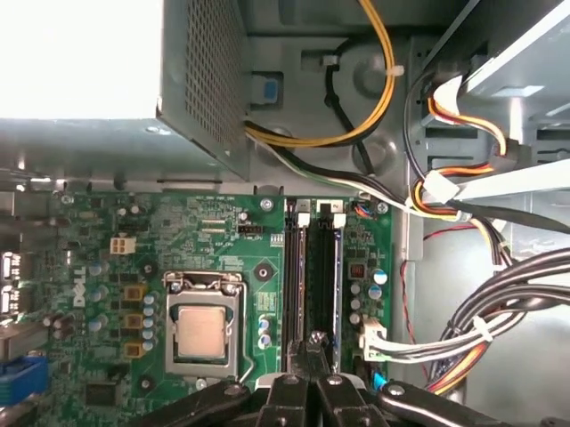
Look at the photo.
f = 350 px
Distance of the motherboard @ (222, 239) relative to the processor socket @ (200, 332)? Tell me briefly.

Straight-line distance, the processor socket @ (200, 332) to the motherboard @ (222, 239): 5.9 cm.

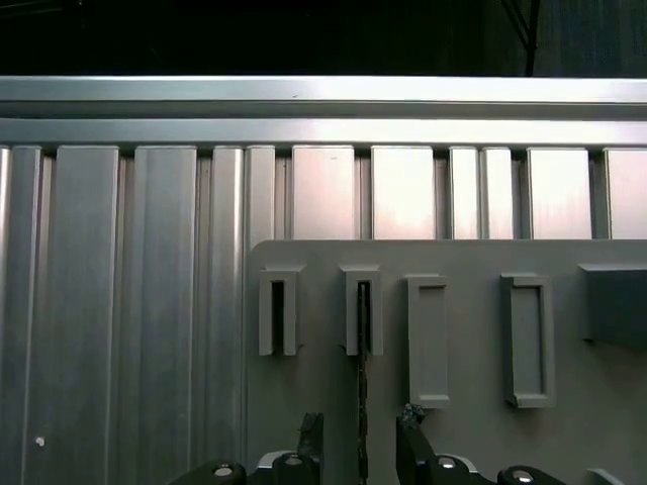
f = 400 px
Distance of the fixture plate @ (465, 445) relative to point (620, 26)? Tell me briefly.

Straight-line distance, point (620, 26) to the fixture plate @ (465, 445): 133.0 cm.

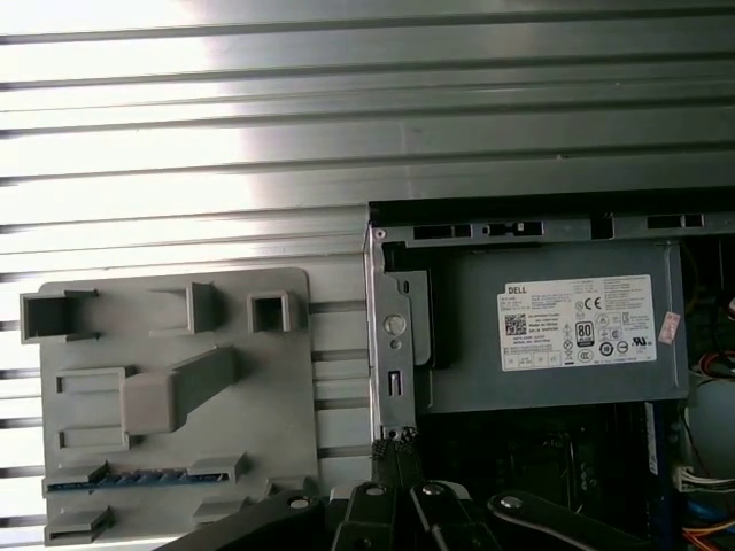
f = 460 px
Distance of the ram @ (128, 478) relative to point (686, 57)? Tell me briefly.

Straight-line distance, point (686, 57) to the ram @ (128, 478): 57.6 cm.

